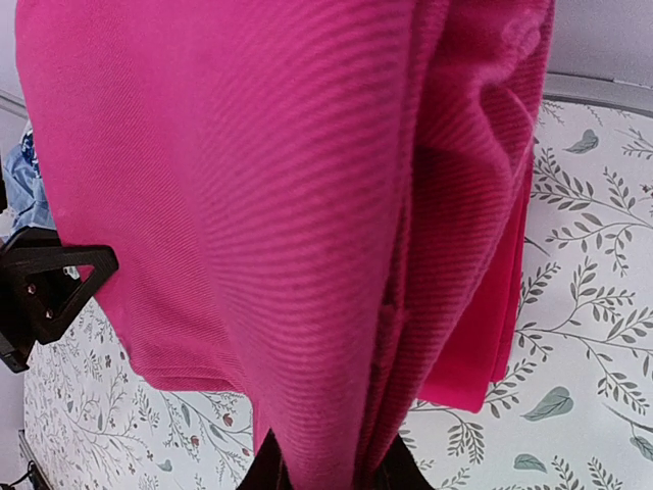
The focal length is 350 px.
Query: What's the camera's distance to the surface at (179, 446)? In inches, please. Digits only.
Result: 10.9
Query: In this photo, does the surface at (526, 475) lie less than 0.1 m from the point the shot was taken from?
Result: no
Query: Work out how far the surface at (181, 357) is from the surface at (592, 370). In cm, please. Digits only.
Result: 24.7
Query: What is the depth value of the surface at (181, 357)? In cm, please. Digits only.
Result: 19.0
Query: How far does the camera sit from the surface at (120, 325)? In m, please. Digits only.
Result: 0.205
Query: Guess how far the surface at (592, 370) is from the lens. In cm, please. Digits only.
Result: 15.4
